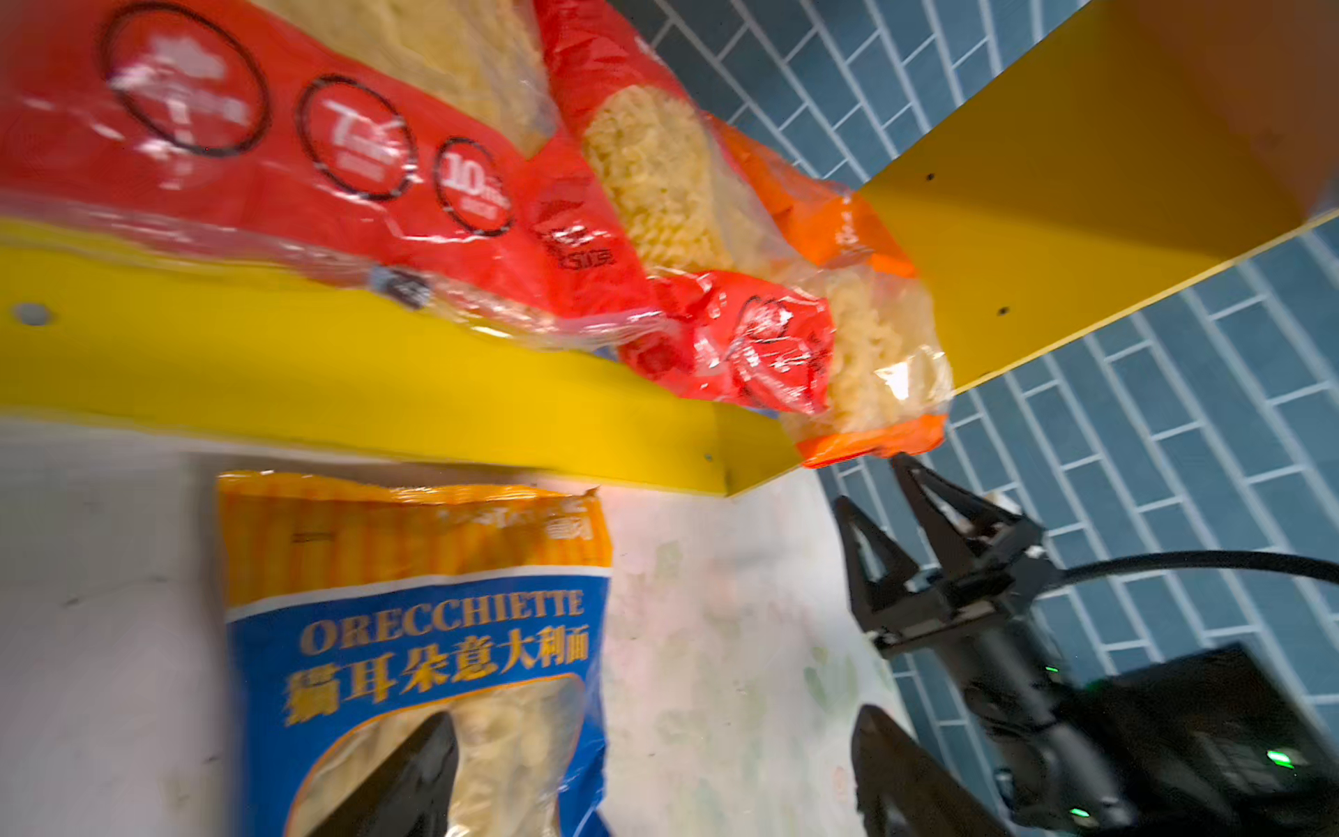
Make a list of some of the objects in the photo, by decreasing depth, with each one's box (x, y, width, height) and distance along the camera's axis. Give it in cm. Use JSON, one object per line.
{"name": "orange noodle bag", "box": [713, 119, 240, 348], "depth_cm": 31.2}
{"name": "yellow shelf", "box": [862, 0, 477, 389], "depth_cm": 30.5}
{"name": "red noodle bag", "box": [0, 0, 662, 345], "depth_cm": 11.7}

